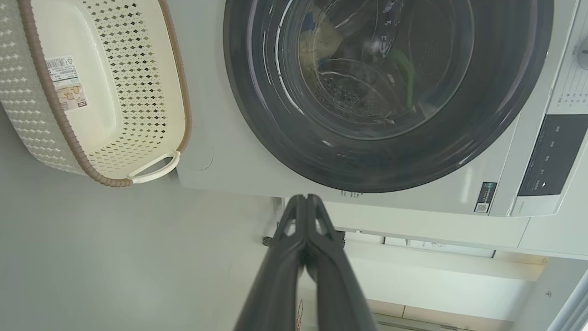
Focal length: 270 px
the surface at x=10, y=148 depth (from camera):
36.3 cm
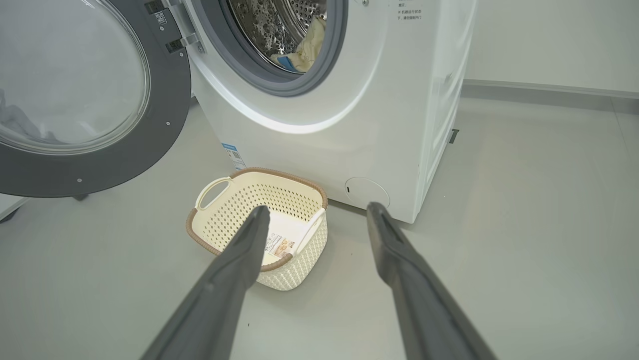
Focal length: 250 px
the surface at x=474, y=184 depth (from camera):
63.2 cm
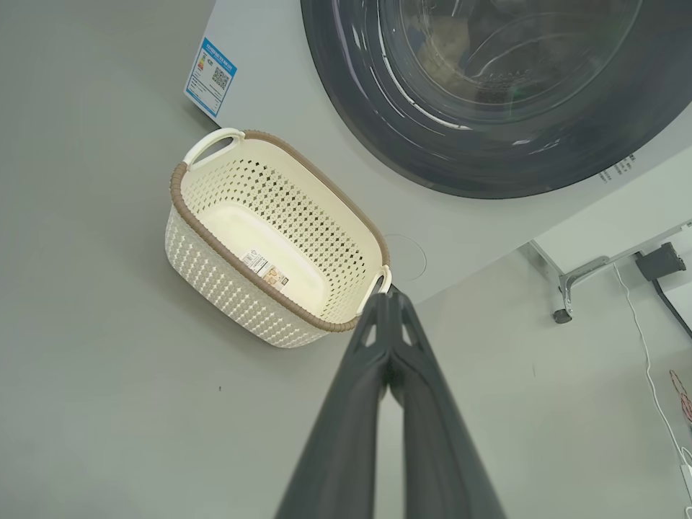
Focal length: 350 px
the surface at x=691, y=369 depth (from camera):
230.3 cm
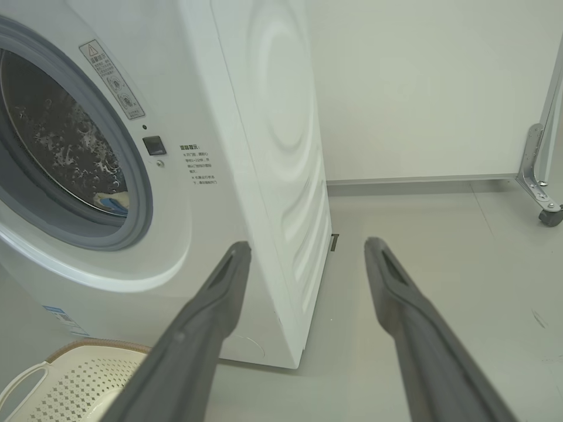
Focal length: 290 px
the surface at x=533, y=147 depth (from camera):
77.9 cm
